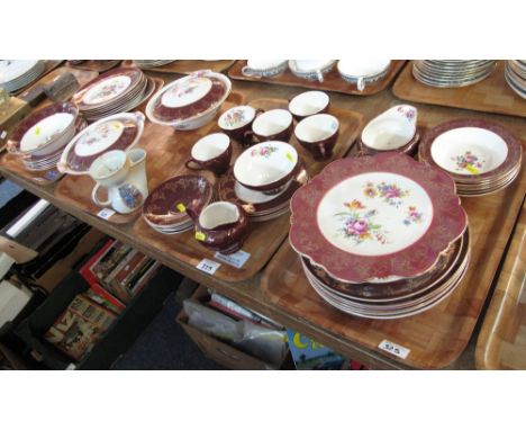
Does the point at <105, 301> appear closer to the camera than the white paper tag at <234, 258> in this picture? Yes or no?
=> no
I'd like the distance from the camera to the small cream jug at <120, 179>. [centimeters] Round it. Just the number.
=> 127
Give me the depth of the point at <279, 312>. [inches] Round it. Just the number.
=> 43
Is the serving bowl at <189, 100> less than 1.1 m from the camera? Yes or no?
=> no
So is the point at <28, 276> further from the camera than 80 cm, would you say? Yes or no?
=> yes
